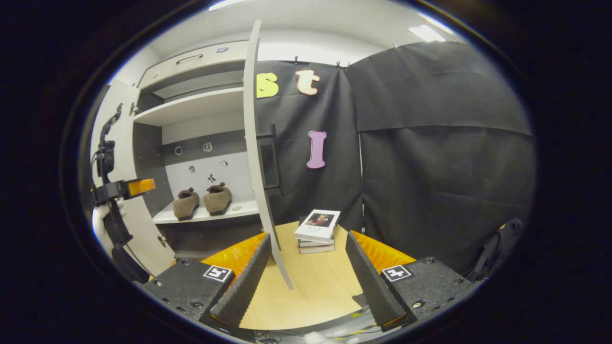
### Distance from camera to the spot at x=267, y=129 minus distance to the spot at x=248, y=95: what is it?
77.3 cm

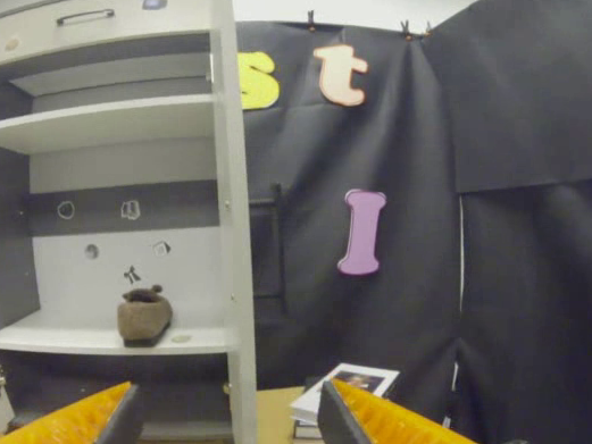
### Distance from camera to the spot at x=293, y=376 minus distance to the spot at x=194, y=116: what is it?
46.6 cm

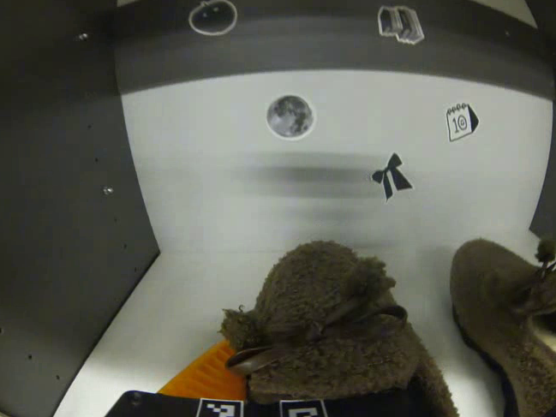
### Distance from camera to the spot at x=454, y=68 minus distance to the spot at x=77, y=94: what is it?
3.8 cm

